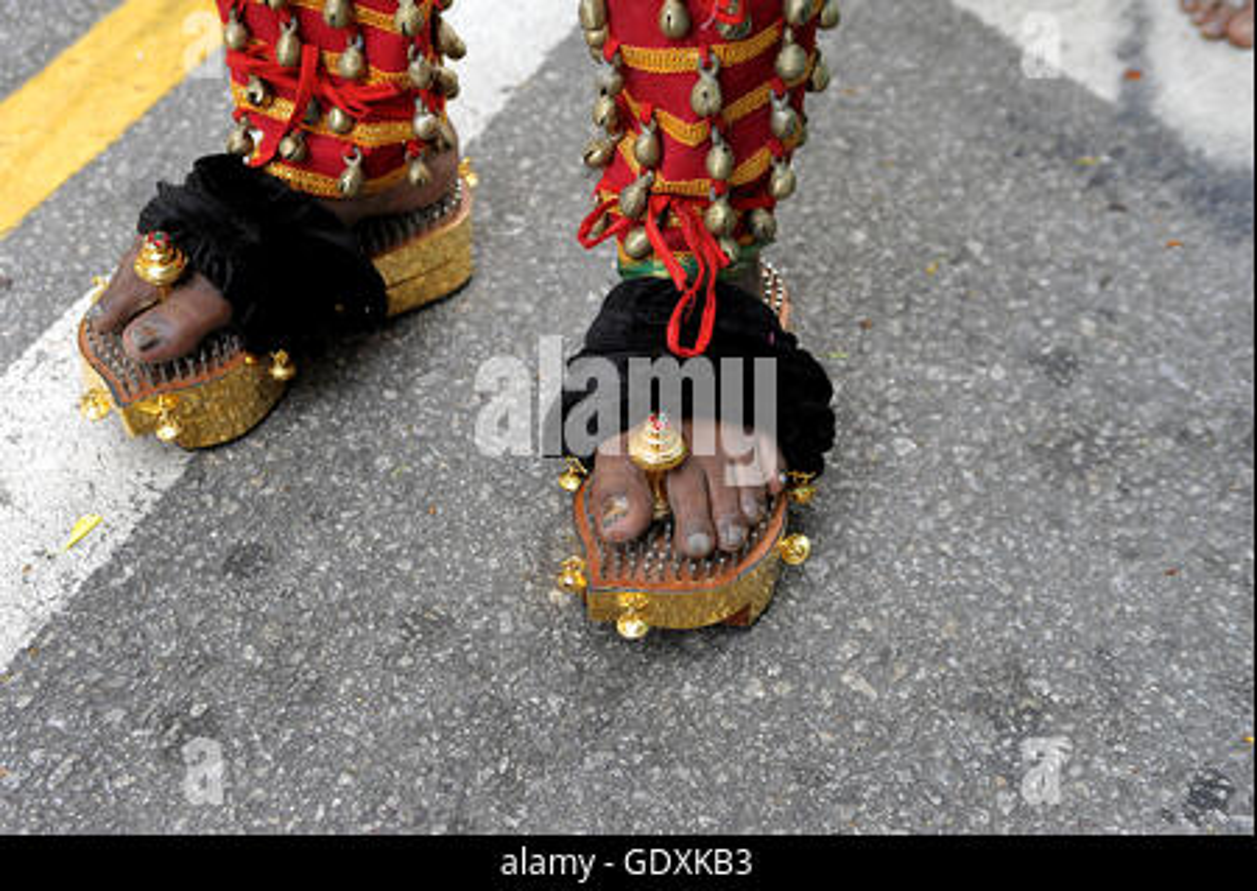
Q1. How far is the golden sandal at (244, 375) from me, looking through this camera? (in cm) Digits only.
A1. 103

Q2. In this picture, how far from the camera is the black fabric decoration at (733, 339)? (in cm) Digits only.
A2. 95

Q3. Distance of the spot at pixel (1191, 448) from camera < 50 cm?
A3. No.

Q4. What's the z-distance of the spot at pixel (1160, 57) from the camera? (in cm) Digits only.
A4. 138

